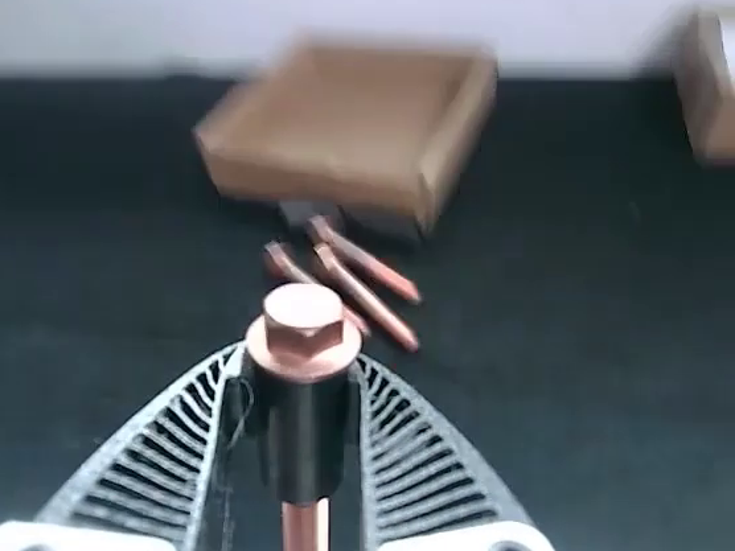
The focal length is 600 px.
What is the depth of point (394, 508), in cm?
9.0
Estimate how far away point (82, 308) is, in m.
0.385
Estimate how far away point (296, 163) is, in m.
0.380
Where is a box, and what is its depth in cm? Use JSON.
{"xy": [703, 73], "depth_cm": 39.5}
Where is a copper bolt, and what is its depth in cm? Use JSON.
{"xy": [321, 233], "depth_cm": 37.5}
